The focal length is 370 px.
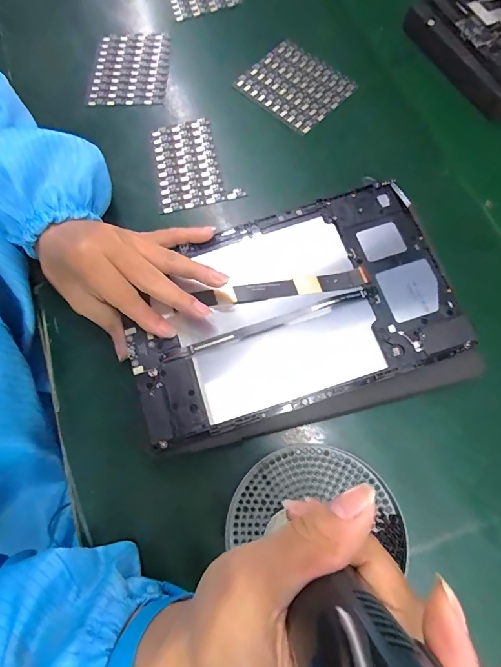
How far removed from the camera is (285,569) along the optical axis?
0.431ft

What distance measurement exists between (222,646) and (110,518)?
0.17 m

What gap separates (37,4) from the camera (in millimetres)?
640

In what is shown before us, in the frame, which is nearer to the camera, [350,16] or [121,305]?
[121,305]

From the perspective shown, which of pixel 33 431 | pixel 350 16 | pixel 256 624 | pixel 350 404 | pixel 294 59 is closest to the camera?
pixel 256 624

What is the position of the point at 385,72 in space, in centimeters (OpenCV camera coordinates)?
(14.4, -28.0, 39.5)

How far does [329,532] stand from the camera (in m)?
0.13

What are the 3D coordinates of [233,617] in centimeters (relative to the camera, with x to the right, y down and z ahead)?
(-0.6, 10.0, 12.9)

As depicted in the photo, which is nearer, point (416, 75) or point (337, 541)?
point (337, 541)

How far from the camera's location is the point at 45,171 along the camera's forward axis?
0.29m

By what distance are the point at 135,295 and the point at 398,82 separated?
35.9cm

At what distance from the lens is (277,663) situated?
12.3 centimetres

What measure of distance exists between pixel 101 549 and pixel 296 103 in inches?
16.58

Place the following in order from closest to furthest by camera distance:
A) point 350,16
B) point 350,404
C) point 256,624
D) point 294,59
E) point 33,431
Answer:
point 256,624 < point 350,404 < point 33,431 < point 294,59 < point 350,16

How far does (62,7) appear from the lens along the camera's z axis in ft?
2.12

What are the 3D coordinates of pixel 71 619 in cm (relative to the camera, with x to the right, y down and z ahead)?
(-10.8, 17.3, 22.3)

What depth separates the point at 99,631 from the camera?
0.19 metres

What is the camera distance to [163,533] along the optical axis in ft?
0.87

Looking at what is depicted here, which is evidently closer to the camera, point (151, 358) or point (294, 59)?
point (151, 358)

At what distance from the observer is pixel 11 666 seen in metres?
0.20

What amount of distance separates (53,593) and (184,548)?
3.24 inches

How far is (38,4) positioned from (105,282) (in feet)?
2.33

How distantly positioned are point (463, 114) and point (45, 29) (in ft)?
2.39
